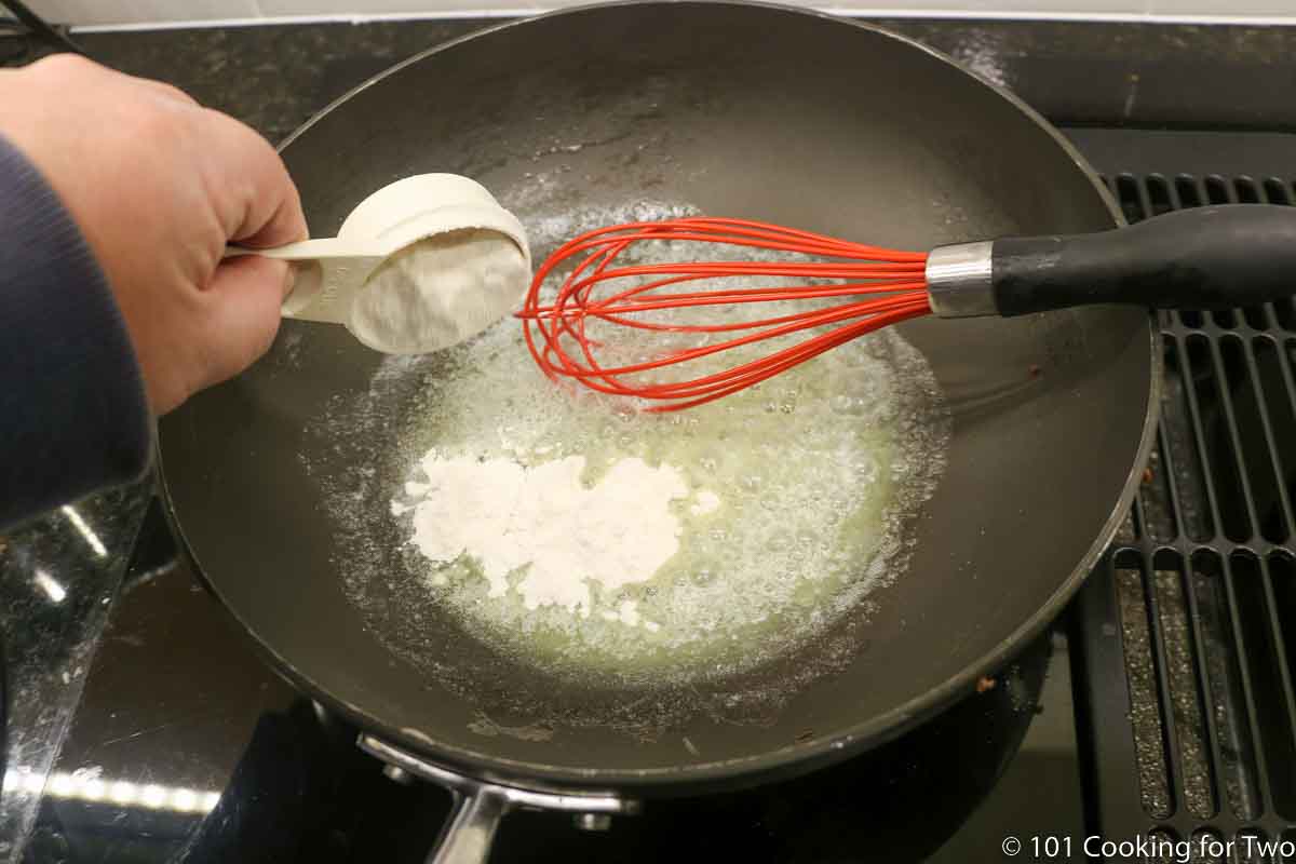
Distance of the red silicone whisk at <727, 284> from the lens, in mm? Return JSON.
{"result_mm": 534}
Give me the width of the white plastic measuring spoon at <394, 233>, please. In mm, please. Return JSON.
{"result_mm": 49}
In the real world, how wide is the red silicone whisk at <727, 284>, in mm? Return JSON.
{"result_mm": 62}
